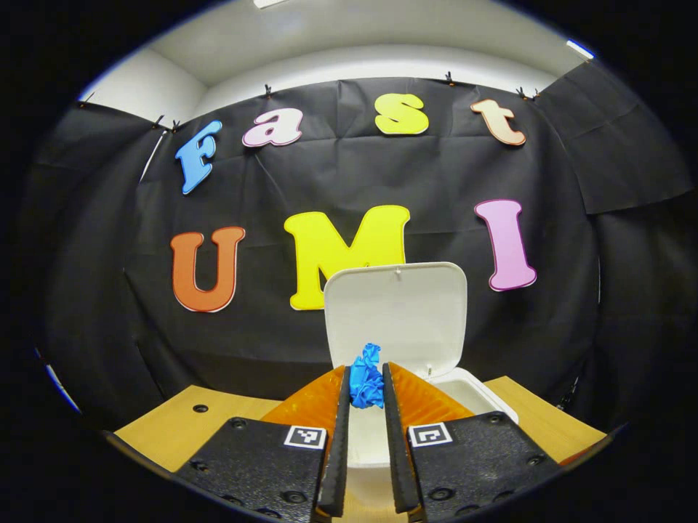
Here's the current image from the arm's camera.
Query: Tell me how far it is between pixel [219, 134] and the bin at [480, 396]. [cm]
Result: About 114.9 cm, straight-line.
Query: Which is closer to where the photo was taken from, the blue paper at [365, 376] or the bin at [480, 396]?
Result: I'd say the blue paper.
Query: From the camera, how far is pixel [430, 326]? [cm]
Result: Approximately 27.7 cm.
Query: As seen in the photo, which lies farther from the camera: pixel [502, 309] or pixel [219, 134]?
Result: Pixel [219, 134] is the farther one.
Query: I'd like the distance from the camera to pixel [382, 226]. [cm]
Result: Around 63.0 cm.
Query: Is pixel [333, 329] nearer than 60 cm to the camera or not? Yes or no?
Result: yes
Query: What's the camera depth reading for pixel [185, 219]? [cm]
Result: Roughly 66.6 cm.
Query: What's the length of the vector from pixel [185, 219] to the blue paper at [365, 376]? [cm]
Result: Around 84.4 cm, point to point.
